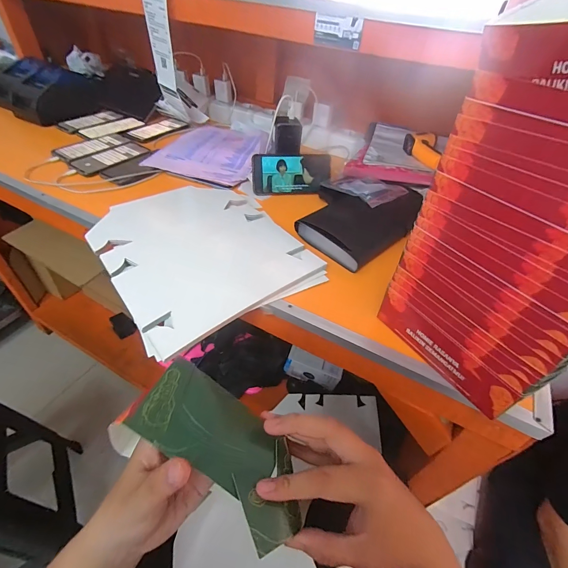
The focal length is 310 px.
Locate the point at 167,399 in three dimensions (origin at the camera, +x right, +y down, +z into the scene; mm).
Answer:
(-83, 83, 223)

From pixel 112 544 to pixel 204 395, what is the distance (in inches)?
4.60

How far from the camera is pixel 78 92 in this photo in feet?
2.94

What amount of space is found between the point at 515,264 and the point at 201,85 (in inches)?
39.72

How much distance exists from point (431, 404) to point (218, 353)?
810mm

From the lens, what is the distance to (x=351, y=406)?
998mm

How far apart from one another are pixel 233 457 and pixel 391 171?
64.1cm

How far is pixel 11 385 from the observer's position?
1.34m

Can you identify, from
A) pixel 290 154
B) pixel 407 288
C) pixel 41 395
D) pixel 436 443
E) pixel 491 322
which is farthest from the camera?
pixel 41 395

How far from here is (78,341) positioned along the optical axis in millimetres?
1395

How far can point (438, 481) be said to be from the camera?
524 millimetres

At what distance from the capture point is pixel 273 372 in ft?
3.53

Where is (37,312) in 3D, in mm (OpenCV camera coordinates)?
(-1022, 120, 1297)

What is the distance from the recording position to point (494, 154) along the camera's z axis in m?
0.26

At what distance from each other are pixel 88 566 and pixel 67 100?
108.3 cm

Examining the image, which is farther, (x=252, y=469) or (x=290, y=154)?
(x=290, y=154)

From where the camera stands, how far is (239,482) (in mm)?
213

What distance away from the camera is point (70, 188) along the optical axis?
0.63 m

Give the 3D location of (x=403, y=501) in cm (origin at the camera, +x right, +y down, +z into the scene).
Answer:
(8.6, 15.6, 22.4)

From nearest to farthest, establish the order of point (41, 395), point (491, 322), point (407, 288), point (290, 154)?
point (491, 322), point (407, 288), point (290, 154), point (41, 395)

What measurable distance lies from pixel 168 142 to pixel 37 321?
102.2cm

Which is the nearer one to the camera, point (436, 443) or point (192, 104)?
point (436, 443)

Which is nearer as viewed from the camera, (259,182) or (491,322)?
(491,322)
